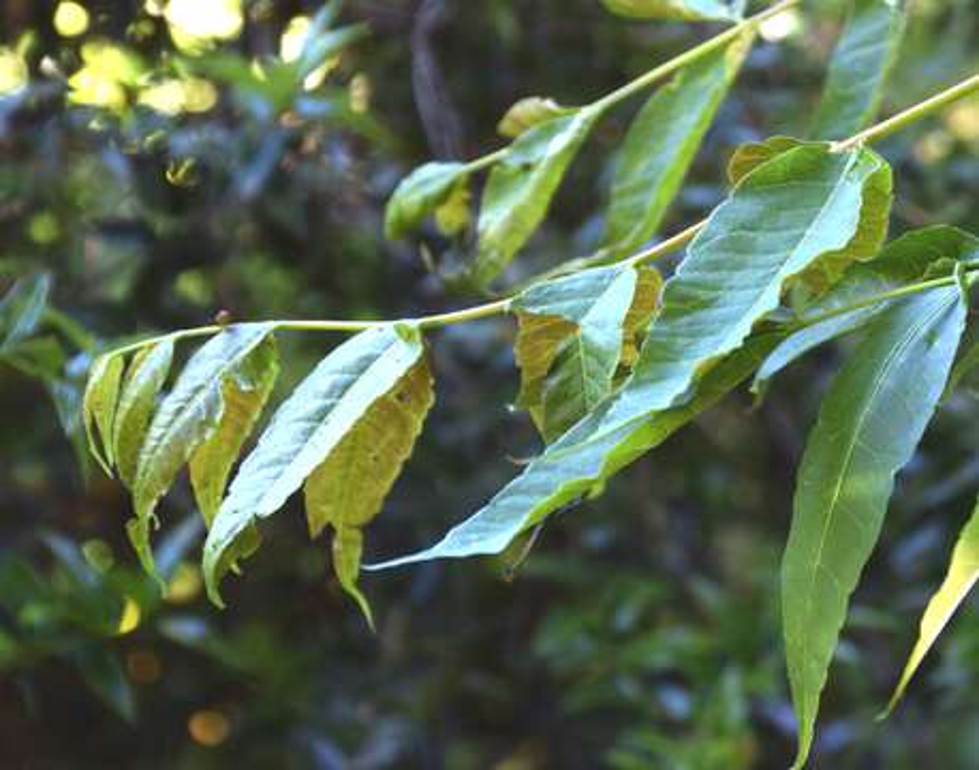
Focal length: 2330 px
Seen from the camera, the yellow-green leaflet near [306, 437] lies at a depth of forty-eight centimetres.
